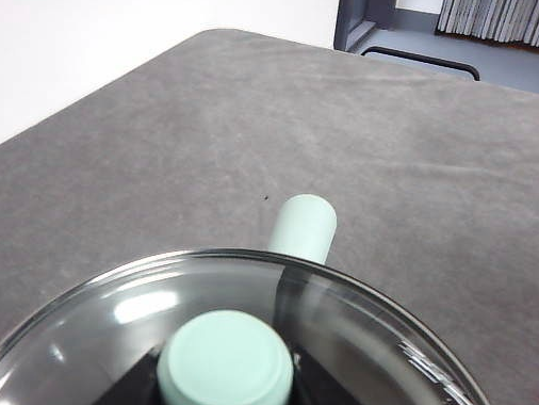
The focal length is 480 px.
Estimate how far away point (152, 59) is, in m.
0.68
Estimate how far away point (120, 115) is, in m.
0.56
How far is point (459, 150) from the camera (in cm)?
51.5
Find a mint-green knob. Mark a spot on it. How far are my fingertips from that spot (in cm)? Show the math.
Where the fingertips would meet: pixel (229, 361), depth ≈ 12.3 cm
Mint-green knob: pixel (225, 369), depth ≈ 9.8 cm
Ahead = object depth - fingertip depth = 9.8 - 12.3 = -2.5 cm
Right of the fingertips ≈ -0.1 cm
Down from the fingertips ≈ -0.4 cm
Distance = √(ahead² + right² + down²) = √((-2.5)² + (-0.1)² + (-0.4)²) = 2.5 cm
